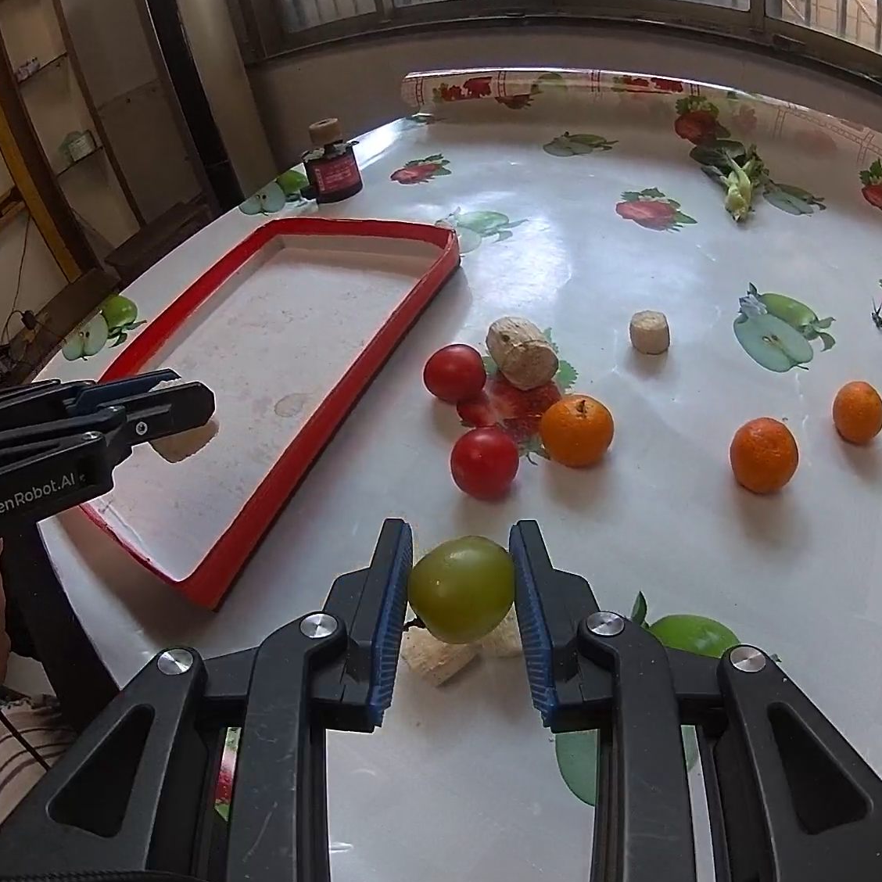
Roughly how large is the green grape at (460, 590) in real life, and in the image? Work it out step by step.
Physical size ≈ 2.6 cm
Edge pixels: (421, 620), (508, 554)
Apparent size = √((508 - 421)² + (620 - 554)²) = 109 px
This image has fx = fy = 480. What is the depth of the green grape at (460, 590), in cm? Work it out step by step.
Distance from the camera = focal length · physical size / apparent size = 480 · 2.6 / 109 = 11.4 cm
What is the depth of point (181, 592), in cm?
18.2
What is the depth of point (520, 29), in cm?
110.0
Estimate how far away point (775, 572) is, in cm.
17.8
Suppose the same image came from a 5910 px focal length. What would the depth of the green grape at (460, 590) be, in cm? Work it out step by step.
Distance from the camera = focal length · physical size / apparent size = 5910 · 2.6 / 109 = 141.0 cm
